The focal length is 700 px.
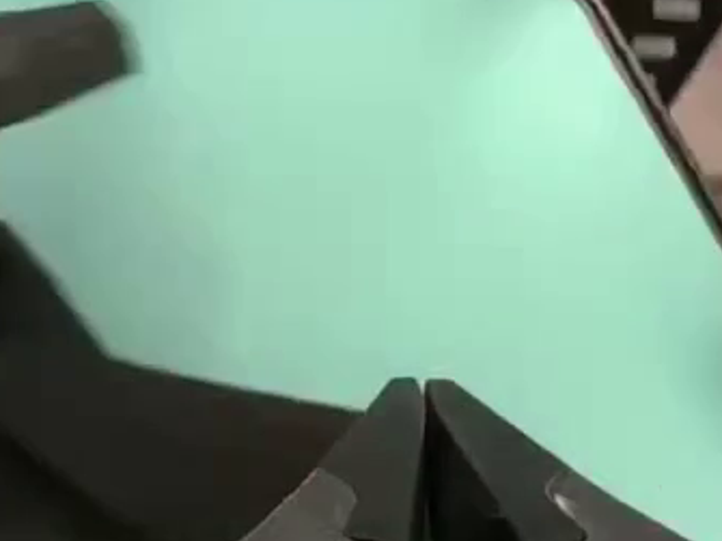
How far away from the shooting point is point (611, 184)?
1.367ft

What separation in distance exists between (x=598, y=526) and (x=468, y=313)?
0.271 m

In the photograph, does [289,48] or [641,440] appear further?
[289,48]

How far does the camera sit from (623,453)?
294mm

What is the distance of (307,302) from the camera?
311 mm

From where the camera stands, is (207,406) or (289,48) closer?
(207,406)

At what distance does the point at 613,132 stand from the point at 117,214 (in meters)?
0.308

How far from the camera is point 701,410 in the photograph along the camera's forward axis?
12.56 inches

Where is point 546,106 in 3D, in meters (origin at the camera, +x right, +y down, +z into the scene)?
(0.118, -0.104, 0.448)

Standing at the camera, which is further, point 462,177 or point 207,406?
point 462,177

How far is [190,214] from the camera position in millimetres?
326

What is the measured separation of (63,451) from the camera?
0.235 metres

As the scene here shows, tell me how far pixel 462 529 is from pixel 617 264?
32.3cm

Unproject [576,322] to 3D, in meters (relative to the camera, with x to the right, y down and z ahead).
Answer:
(0.106, 0.026, 0.342)

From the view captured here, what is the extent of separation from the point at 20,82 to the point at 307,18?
0.274 m

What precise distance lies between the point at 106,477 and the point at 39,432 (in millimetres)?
29

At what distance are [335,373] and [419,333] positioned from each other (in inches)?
1.85

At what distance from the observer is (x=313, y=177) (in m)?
0.360

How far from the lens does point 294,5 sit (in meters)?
0.440

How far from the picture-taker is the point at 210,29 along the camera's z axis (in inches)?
16.08

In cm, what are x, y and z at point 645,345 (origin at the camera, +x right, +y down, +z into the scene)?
(13.9, 3.7, 34.0)
